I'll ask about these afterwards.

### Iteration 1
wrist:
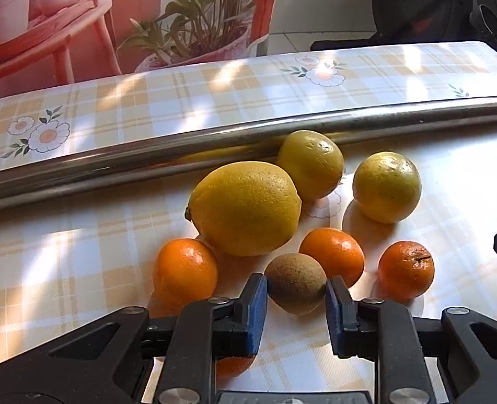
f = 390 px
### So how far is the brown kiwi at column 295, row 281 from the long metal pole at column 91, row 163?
roughly 17.2 cm


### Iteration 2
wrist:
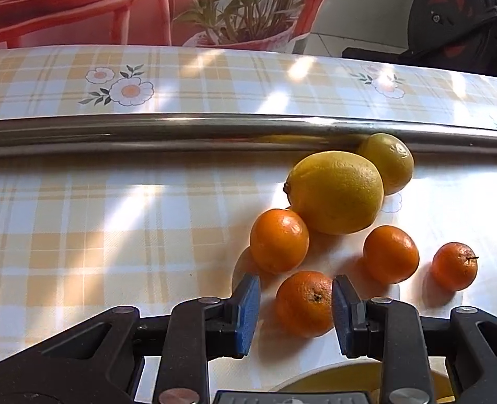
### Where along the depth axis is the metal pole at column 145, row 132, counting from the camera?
roughly 26.3 cm


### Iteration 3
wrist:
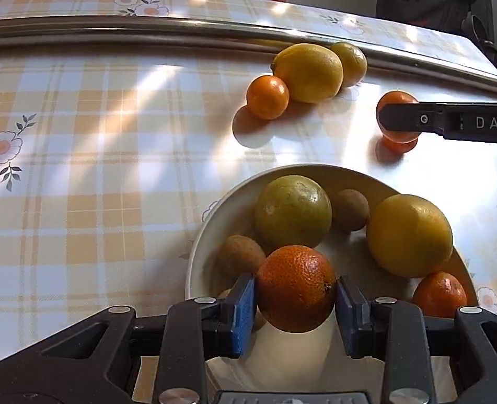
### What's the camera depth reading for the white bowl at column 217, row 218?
roughly 22.8 cm

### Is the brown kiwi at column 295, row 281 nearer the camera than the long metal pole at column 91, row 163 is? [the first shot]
yes

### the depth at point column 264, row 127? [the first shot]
roughly 27.5 cm

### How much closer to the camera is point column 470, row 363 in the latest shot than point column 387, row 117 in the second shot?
29.8 cm

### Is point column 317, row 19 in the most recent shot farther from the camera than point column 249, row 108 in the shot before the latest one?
yes

